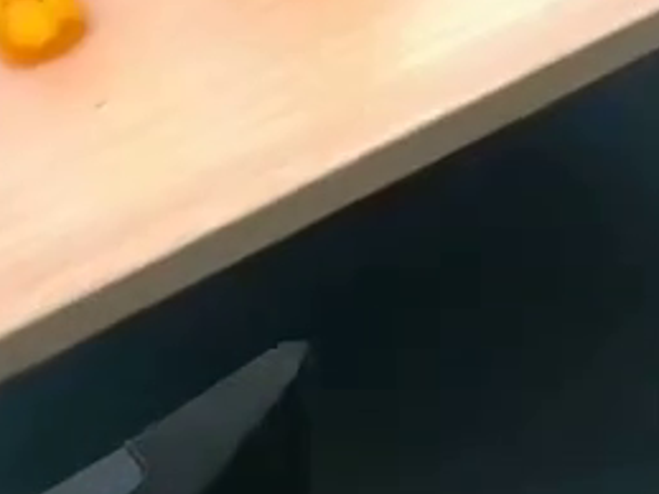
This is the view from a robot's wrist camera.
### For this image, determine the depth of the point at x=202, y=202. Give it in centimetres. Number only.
15.9

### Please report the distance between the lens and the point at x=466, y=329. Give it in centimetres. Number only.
29.4

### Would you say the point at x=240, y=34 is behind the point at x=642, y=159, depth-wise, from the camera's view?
no

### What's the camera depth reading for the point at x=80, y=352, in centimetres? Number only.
32.3

